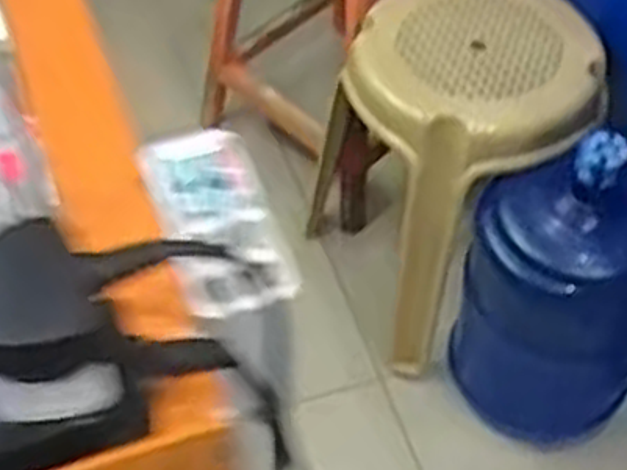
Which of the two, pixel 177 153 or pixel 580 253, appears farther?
pixel 580 253

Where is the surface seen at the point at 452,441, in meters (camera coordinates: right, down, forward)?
(0.211, 0.314, 1.712)

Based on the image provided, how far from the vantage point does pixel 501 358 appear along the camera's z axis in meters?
1.57

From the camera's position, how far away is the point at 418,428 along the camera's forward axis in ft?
5.62

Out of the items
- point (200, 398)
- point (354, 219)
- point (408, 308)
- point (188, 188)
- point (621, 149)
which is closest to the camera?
point (200, 398)

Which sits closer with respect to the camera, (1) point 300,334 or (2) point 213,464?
(2) point 213,464

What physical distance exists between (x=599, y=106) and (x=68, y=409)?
1.28m

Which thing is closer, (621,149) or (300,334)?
(621,149)

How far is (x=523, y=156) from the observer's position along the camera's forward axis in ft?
4.83

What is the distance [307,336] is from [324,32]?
60.7 cm

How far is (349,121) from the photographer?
1710 mm

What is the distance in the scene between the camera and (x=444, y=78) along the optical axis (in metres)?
1.47

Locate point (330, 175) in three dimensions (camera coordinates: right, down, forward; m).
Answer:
(0.027, -0.095, 1.794)

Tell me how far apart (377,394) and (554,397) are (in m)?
0.28

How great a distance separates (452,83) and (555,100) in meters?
0.13

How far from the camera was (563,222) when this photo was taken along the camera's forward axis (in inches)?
56.19

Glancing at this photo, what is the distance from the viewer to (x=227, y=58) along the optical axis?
1972 mm

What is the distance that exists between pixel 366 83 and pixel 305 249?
489 mm

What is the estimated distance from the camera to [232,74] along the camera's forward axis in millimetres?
2010

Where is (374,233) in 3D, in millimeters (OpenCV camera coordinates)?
(103, -2, 1919)

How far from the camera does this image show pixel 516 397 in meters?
1.59

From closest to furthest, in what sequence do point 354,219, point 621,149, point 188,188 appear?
point 188,188
point 621,149
point 354,219

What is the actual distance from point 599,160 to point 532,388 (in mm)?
380
